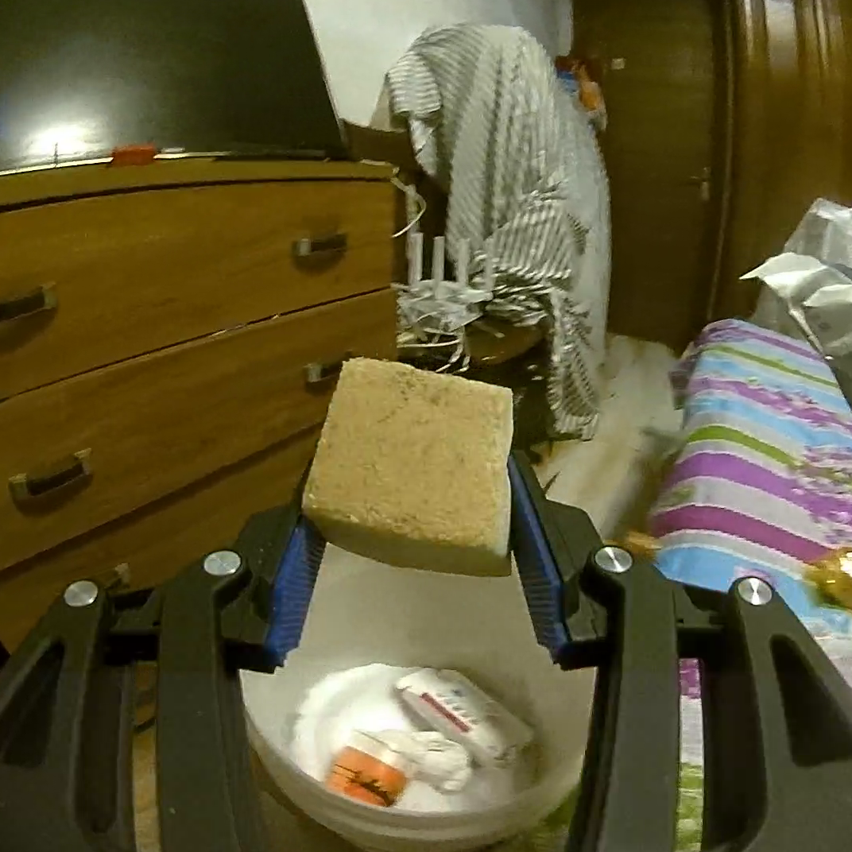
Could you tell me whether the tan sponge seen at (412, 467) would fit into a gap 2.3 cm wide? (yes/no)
No
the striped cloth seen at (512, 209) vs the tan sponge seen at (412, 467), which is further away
The striped cloth
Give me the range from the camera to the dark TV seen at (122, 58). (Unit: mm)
~550 mm
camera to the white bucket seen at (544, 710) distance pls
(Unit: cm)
~31.7 cm
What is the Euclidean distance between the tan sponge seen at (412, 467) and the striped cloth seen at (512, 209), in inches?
~49.7 in
